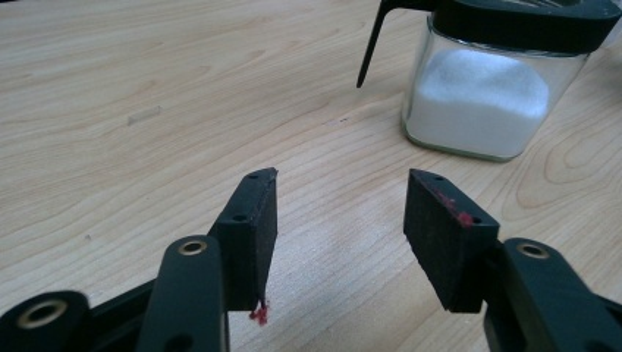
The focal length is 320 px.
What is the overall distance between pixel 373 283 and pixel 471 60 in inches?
4.49

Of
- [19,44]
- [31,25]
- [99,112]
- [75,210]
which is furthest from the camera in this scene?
[31,25]

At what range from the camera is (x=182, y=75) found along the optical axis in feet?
0.798

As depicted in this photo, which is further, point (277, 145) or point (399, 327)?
point (277, 145)

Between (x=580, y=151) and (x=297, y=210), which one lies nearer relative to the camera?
(x=297, y=210)

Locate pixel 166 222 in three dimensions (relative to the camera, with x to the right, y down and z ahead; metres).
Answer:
(-0.069, 0.022, 0.152)

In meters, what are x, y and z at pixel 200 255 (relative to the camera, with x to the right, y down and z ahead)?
(-0.023, 0.016, 0.065)

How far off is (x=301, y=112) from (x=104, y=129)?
125 mm

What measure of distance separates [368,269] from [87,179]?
0.503ft

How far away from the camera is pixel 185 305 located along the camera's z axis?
52 millimetres

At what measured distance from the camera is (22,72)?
24.0 centimetres

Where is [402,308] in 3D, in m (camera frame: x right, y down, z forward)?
(0.037, 0.053, 0.127)

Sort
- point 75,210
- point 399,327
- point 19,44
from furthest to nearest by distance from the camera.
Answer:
point 19,44 > point 75,210 > point 399,327

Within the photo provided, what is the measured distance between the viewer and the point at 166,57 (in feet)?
0.857

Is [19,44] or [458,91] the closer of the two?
[458,91]

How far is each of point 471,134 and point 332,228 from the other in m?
0.095

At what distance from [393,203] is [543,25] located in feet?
0.324

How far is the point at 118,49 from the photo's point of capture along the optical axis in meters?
0.270

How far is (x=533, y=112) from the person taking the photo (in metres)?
0.161

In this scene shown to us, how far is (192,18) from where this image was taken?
12.53 inches

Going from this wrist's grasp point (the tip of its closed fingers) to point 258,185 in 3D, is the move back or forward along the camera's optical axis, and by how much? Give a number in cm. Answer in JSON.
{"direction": "back", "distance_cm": 2.4}

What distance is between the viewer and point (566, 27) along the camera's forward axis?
0.422 ft

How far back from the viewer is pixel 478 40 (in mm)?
139

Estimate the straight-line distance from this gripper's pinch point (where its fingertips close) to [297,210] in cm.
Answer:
5.0

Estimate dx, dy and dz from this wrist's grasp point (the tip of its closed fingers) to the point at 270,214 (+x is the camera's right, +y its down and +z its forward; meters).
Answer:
(-0.021, 0.004, -0.022)

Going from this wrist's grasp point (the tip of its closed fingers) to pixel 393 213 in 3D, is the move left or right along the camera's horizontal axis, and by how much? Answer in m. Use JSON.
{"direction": "right", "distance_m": 0.032}

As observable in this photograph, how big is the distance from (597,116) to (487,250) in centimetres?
23.0
